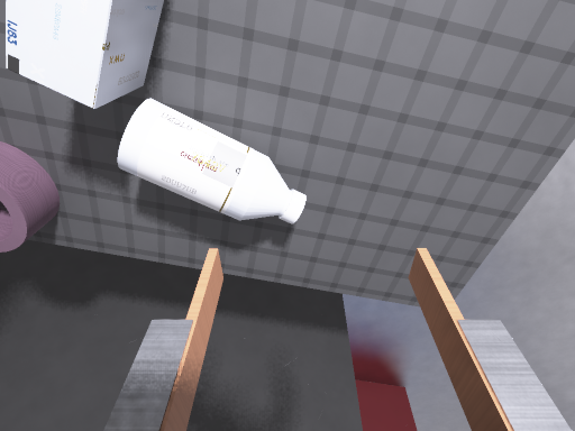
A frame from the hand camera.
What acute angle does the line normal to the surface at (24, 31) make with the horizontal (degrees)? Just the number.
90
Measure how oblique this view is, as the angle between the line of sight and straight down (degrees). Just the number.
34
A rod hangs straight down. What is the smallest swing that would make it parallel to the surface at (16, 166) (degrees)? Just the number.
0
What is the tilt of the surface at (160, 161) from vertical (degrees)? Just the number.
82
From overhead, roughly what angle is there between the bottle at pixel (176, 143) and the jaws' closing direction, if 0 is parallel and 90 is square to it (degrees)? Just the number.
29
